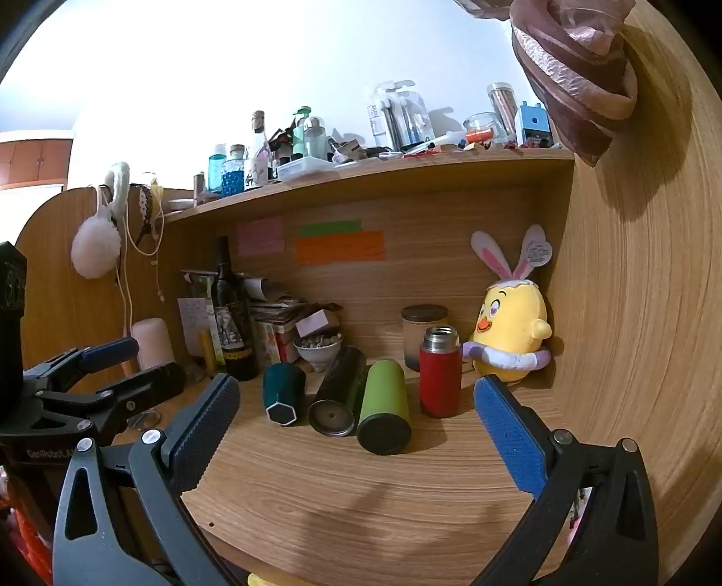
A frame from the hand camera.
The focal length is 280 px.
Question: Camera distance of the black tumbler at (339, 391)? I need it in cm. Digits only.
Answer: 37.0

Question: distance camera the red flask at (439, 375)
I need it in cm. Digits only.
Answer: 35.1

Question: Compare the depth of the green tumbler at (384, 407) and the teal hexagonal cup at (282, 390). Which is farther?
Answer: teal hexagonal cup

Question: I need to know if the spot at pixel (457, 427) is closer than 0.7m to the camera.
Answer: Yes.

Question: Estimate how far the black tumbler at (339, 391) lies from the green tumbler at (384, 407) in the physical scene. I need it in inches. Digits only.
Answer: 3.2

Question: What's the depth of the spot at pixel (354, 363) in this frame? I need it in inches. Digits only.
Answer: 18.4

